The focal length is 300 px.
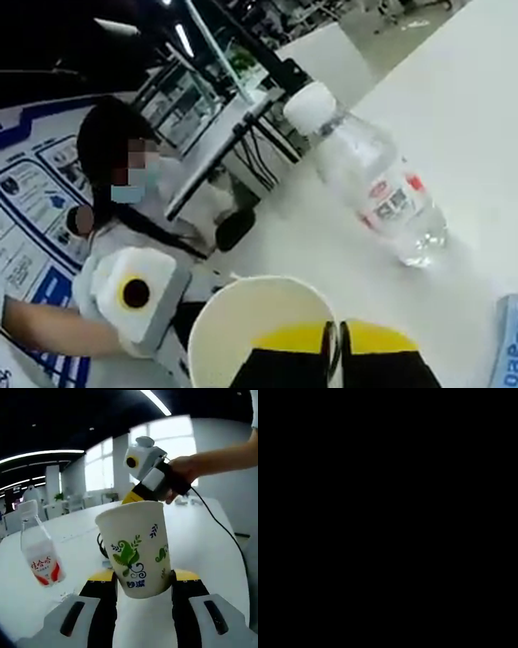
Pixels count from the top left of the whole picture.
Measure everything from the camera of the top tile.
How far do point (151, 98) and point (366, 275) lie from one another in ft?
15.266

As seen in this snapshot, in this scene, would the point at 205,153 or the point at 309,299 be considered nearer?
the point at 309,299

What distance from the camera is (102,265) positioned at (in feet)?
0.704

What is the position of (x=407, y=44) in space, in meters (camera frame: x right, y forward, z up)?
(1.432, 2.506, 1.548)

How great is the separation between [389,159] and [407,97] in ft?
1.071

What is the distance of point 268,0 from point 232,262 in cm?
507.8

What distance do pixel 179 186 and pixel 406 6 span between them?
416.8 centimetres

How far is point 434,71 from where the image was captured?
0.415 metres

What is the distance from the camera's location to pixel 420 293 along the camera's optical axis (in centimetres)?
21.4

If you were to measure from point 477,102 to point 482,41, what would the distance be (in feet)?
0.625

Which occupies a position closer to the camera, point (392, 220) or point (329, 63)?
point (392, 220)

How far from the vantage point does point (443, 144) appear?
30.1cm

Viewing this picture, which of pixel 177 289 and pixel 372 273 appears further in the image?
pixel 372 273

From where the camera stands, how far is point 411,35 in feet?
8.424

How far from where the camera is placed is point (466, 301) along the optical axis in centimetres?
17.6

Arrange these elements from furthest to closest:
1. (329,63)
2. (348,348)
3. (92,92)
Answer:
1. (92,92)
2. (329,63)
3. (348,348)

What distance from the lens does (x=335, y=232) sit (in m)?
0.358

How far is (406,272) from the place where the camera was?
0.240 metres

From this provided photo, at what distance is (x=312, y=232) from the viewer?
39.5 centimetres

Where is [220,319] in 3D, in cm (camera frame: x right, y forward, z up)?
(-2.2, 13.9, -6.1)

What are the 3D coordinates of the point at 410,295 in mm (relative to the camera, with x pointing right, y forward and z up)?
(124, 221, -88)

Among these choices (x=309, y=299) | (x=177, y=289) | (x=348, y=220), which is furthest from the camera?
(x=348, y=220)

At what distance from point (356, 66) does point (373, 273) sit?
6.153 feet
